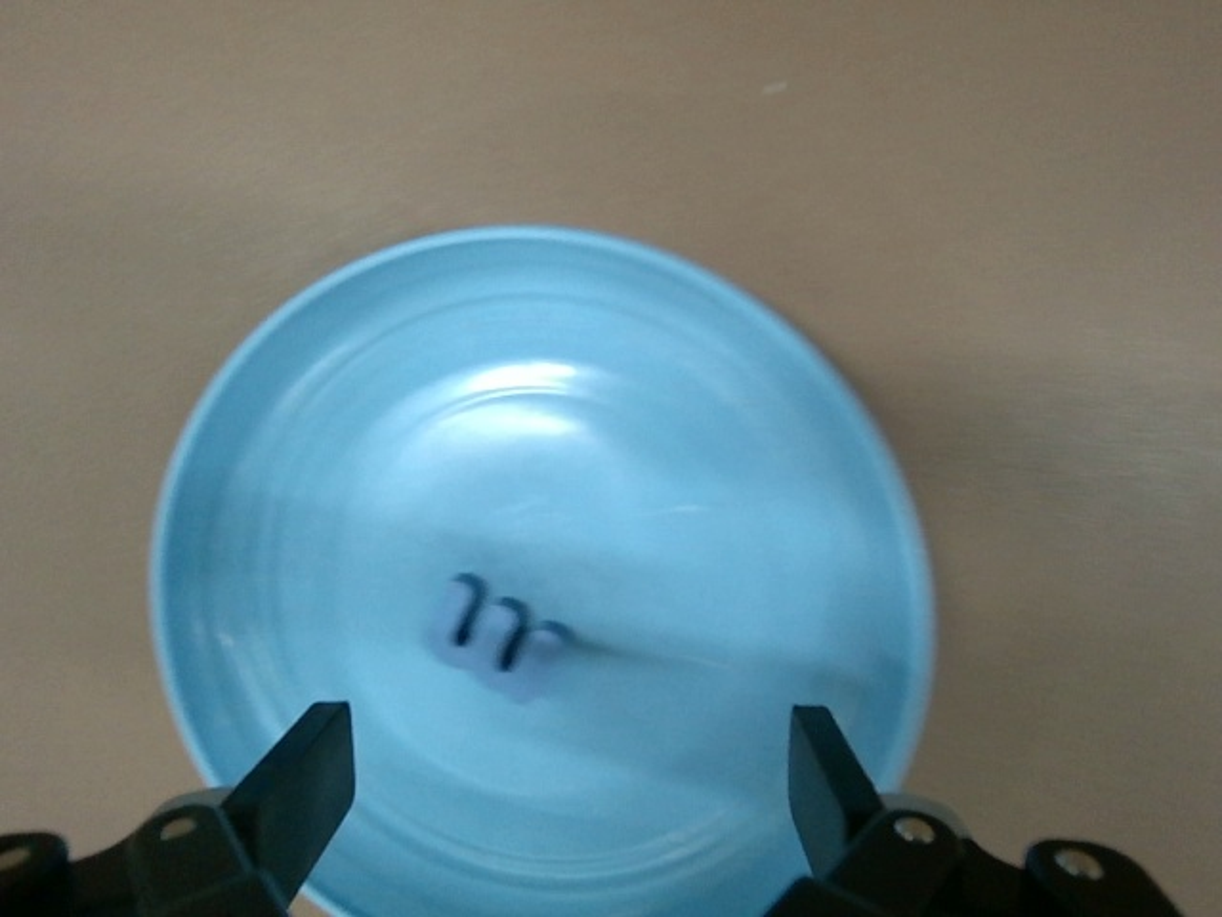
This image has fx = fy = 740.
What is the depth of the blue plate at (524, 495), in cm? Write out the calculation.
Actual size ~ 19.5 cm
Edge pixels: (153, 572), (927, 572)
Size in pixels = 927 - 153 = 774 px
Depth = focal length * actual size / size in pixels = 740 * 19.5 / 774 = 18.6 cm
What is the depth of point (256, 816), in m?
0.114
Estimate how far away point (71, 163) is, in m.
0.207
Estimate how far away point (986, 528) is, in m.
0.194
